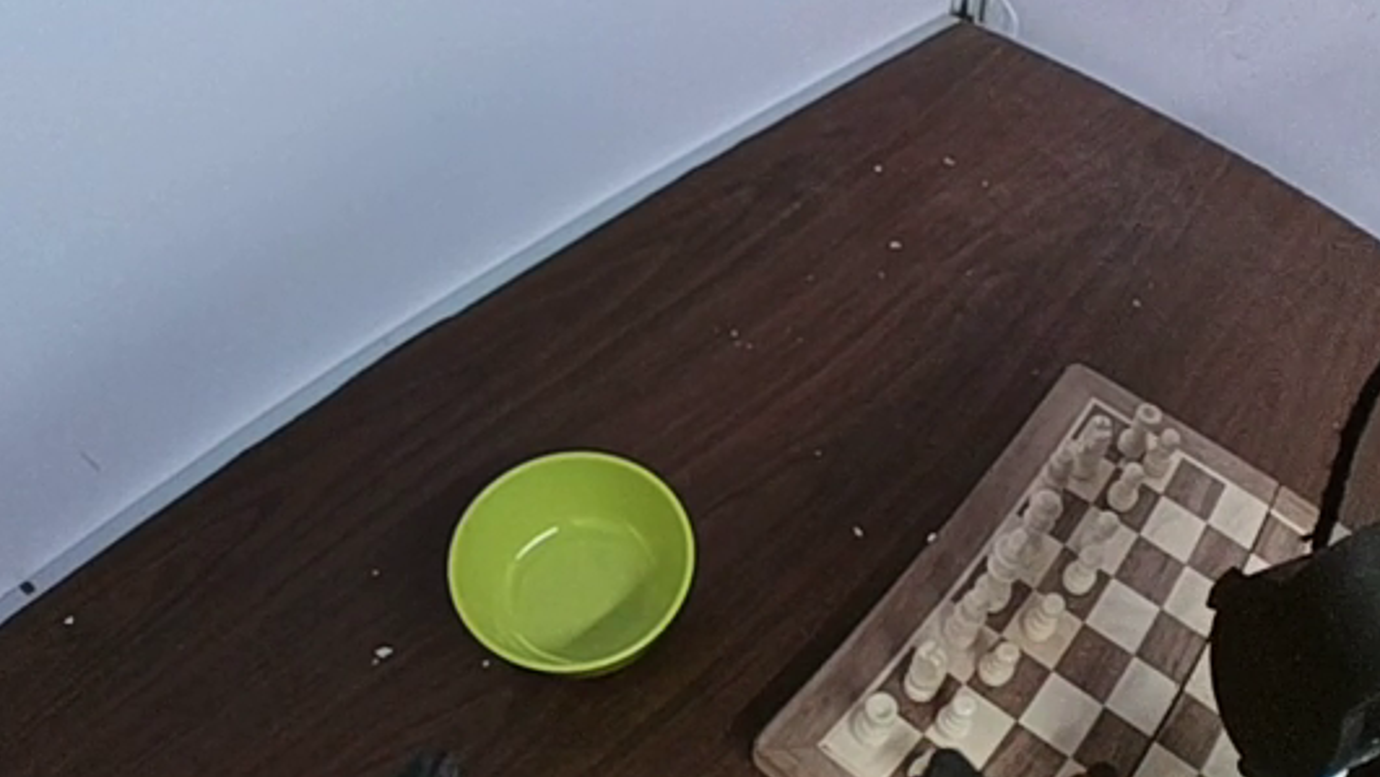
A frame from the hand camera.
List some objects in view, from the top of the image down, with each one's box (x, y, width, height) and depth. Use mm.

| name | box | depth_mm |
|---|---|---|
| white chess piece | [1144, 429, 38, 49] | 415 |
| white chess piece | [1073, 437, 29, 44] | 432 |
| green bowl | [447, 452, 247, 224] | 423 |
| white chess piece | [1107, 463, 39, 49] | 408 |
| white chess piece | [1024, 489, 39, 44] | 412 |
| white chess piece | [988, 528, 41, 62] | 393 |
| white chess piece | [1060, 554, 39, 44] | 381 |
| white chess piece | [1024, 592, 42, 52] | 364 |
| white chess piece | [941, 605, 41, 52] | 369 |
| white chess piece | [977, 642, 44, 47] | 353 |
| white chess piece | [904, 642, 45, 60] | 356 |
| white chess piece | [850, 691, 49, 55] | 343 |
| white chess piece | [930, 691, 47, 57] | 340 |

